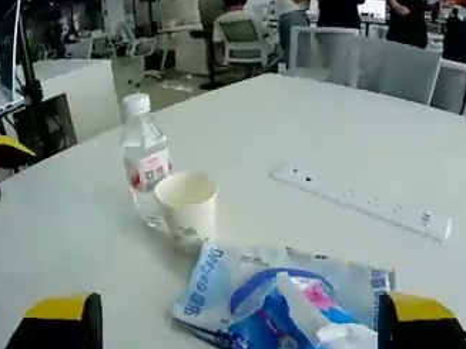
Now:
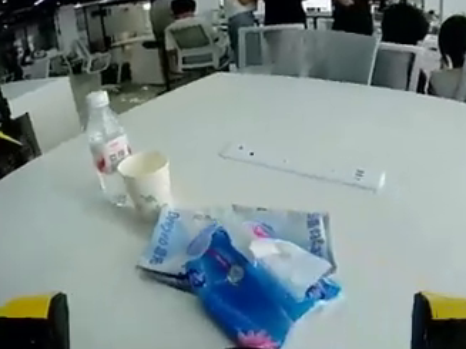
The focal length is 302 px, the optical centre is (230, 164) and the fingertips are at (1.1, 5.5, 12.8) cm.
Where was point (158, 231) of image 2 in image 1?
[198, 274]
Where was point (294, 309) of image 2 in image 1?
out of view
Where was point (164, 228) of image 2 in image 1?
[204, 269]
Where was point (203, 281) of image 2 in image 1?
out of view
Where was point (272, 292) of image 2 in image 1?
out of view
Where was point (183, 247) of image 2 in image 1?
[224, 295]
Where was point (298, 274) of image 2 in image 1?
out of view
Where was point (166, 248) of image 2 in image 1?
[204, 295]
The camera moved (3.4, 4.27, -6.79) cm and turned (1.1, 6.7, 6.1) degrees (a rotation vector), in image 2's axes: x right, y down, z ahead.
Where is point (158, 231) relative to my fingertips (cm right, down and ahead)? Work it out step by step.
In image 1: (198, 274)
Lens distortion: small
Corrected for the turn = (198, 274) rotated by (-1.1, -6.7, -6.1) degrees = (174, 287)
Parallax in y = 287 − 231 = 56 px
Pixels from centre = 287 − 164 = 123 px
Depth = (focal length × move down − pixels from centre × move ahead) ÷ parallax = (302 × 4.27 − 123 × (-6.79)) ÷ 56 = (1289.54 − (-835.17)) ÷ 56 = 2124.71 ÷ 56 = 37.9 cm
Right of the camera ≈ -9.4 cm
Down from the camera ≈ 8.7 cm
Offset = (right, down, depth) − fingertips = (-9.4, 8.7, 37.9) − (1.1, 5.5, 12.8) = (-10.5, 3.2, 25.1) cm
Between the fingers? no
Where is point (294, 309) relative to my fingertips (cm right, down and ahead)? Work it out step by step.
In image 1: out of view, so can't triangulate
Depth ≈ 22.0 cm
Right of the camera ≈ 5.1 cm
Down from the camera ≈ 11.7 cm
Offset = (right, down, depth) − fingertips = (5.1, 11.7, 22.0) − (1.1, 5.5, 12.8) = (4.0, 6.2, 9.2) cm
Between the fingers? no
